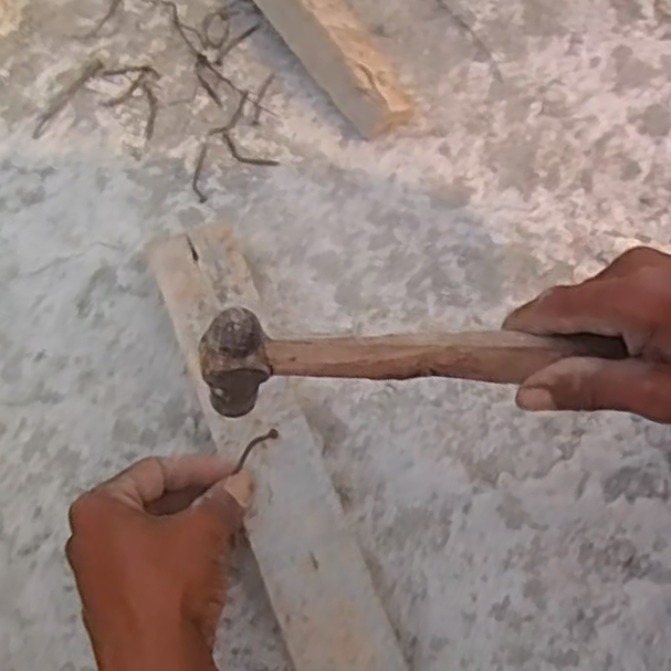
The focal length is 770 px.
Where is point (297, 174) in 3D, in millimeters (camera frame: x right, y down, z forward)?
(-27, -112, 543)

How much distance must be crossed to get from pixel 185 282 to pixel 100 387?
0.087 m

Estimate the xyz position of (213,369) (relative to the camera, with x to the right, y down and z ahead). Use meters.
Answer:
(-0.052, 0.015, 0.327)

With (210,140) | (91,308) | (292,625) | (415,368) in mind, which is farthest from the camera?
(210,140)

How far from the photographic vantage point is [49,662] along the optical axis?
424mm

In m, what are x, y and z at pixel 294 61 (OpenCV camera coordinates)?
(-0.031, -0.201, 0.573)

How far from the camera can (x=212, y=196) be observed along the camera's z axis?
0.533 m

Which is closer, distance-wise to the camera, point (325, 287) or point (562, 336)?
point (562, 336)

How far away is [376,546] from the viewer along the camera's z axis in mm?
451

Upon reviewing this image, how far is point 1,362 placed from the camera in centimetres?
48.0

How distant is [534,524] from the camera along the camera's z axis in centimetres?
45.9

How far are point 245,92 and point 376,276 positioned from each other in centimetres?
17.3

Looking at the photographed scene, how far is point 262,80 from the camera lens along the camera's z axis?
0.569 metres

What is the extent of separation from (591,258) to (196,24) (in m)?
0.337

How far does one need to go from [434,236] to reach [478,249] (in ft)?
0.098

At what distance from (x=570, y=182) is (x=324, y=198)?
6.73 inches

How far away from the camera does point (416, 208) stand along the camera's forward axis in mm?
536

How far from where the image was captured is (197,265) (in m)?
0.468

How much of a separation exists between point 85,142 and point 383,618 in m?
0.375

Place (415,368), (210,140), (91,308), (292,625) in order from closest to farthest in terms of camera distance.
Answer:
(415,368) → (292,625) → (91,308) → (210,140)

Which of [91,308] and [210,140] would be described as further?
[210,140]

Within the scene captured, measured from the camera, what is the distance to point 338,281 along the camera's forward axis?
51.3cm
